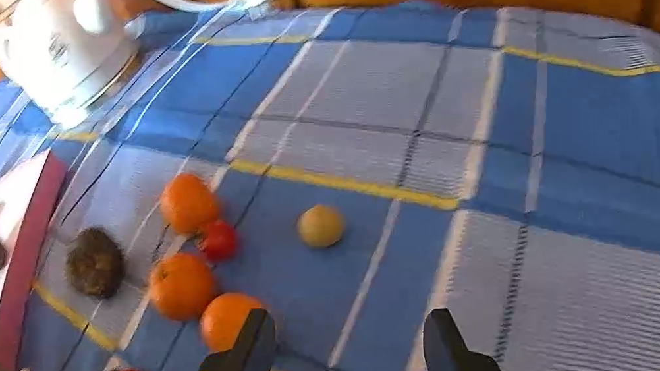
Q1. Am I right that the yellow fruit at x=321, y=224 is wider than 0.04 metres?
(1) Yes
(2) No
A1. 2

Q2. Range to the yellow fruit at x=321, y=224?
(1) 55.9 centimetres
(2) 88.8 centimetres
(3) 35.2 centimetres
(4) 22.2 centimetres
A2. 4

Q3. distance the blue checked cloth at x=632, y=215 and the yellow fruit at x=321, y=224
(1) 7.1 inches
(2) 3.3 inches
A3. 1

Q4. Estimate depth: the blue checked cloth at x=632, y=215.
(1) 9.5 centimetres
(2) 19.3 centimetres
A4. 2

